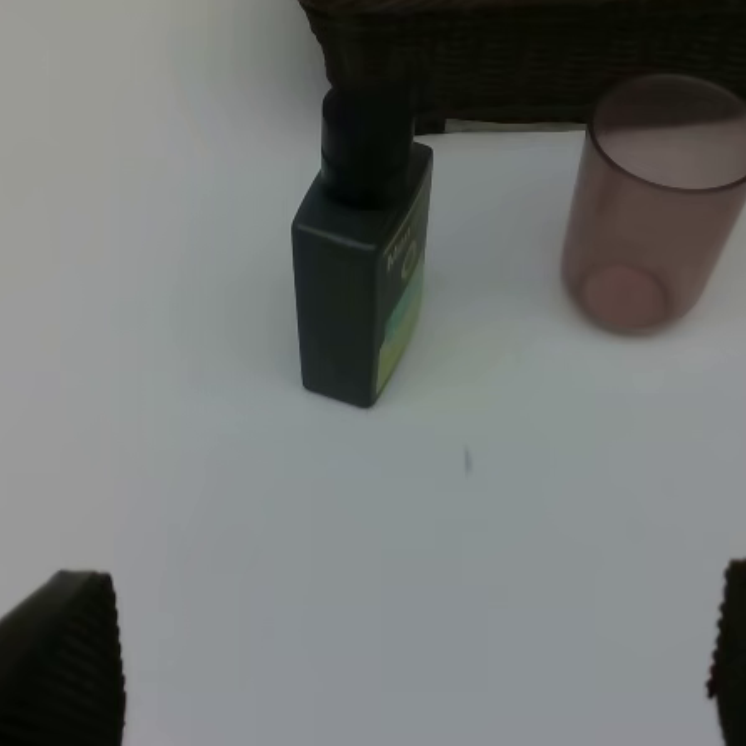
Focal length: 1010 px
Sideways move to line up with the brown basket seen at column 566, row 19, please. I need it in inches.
right 3.1 inches
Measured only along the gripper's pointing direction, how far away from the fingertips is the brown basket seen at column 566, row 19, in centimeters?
38.3 centimeters
